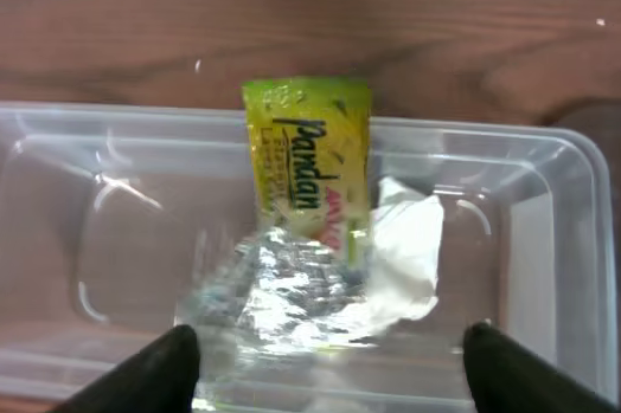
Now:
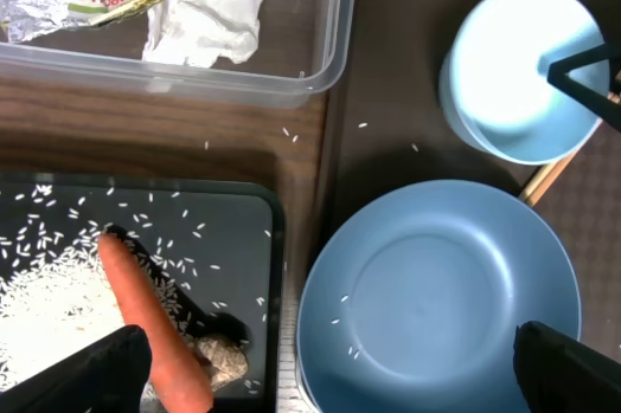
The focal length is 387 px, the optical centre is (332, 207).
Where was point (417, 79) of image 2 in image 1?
out of view
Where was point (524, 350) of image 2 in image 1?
on the gripper
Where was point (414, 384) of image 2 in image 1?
out of view
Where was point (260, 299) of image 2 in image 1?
out of view
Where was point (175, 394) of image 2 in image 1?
out of view
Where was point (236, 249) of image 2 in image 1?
out of view
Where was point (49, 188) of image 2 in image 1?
out of view
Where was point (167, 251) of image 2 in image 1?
out of view
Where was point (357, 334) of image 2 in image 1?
out of view
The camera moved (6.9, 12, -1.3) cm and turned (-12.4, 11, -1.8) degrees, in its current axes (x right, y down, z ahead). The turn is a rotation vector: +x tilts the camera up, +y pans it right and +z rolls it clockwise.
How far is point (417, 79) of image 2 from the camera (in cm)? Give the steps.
Match in image 1: out of view, so can't triangulate
Depth ≈ 29.9 cm
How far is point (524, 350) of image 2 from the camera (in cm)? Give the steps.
Match in image 1: it moves with the camera, so can't triangulate
Depth ≈ 9.2 cm
